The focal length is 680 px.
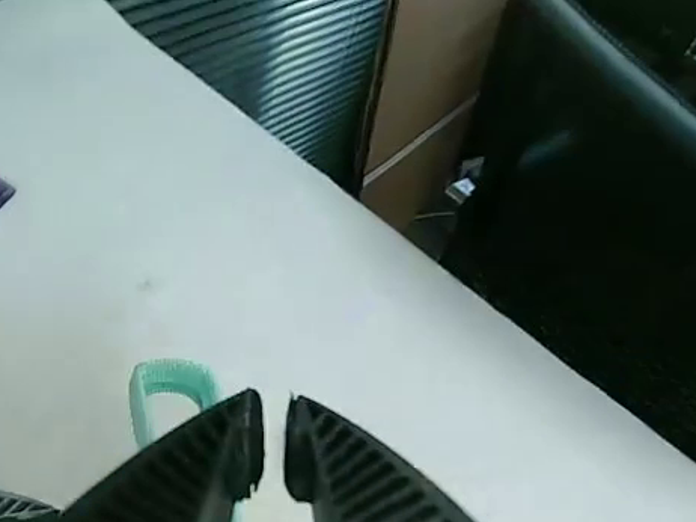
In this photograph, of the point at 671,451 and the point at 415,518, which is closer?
the point at 415,518

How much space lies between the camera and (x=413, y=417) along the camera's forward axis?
1.563 feet

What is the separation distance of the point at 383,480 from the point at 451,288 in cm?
46.2

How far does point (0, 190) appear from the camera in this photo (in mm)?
500

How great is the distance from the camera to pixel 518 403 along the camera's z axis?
507 millimetres

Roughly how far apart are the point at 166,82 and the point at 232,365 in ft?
1.00

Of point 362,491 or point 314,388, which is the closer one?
point 362,491

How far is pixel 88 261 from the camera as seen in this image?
0.49 m

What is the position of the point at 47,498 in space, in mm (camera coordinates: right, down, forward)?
(-174, 137, 378)

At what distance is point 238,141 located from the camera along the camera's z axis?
607 millimetres

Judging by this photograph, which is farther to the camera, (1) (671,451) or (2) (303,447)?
(1) (671,451)

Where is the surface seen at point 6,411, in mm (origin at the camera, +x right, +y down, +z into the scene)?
(-210, 92, 403)

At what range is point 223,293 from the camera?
1.642 feet

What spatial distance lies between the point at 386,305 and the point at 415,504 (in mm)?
435

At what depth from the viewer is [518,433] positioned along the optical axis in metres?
0.49

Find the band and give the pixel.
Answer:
(166, 377)

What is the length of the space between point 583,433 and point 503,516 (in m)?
0.10

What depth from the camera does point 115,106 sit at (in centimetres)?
59.6
